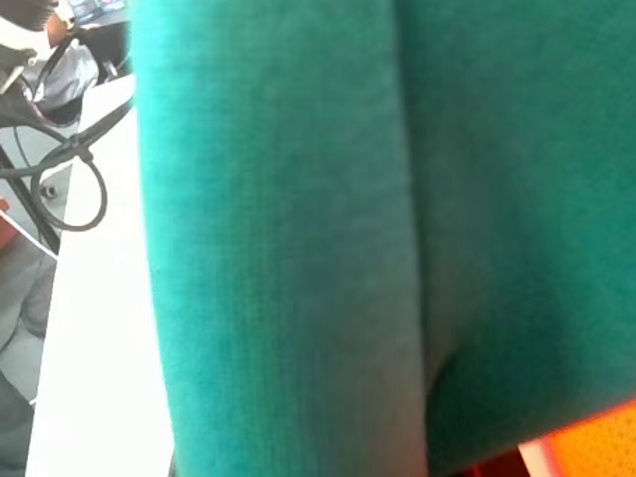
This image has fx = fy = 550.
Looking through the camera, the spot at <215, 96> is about 5cm away.
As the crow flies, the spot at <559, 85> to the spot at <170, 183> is 5cm.
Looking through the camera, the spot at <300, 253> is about 5cm away.
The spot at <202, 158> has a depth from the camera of 5cm.
